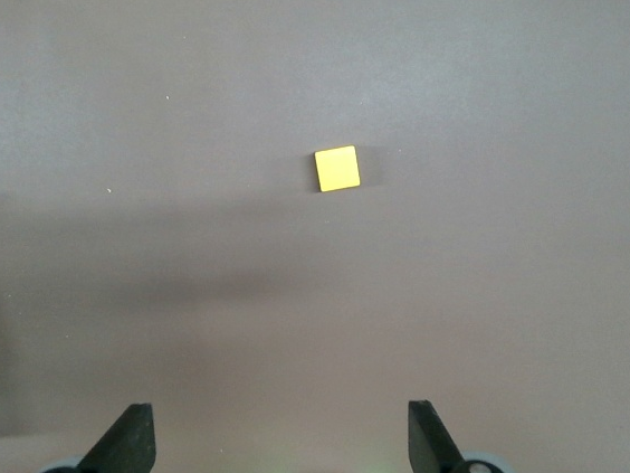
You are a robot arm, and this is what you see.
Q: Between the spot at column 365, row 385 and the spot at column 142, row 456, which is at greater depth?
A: spot at column 365, row 385
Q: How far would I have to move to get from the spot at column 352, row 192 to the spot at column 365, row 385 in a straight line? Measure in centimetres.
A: 29.7
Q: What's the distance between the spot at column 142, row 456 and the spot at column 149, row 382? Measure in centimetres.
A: 58.3
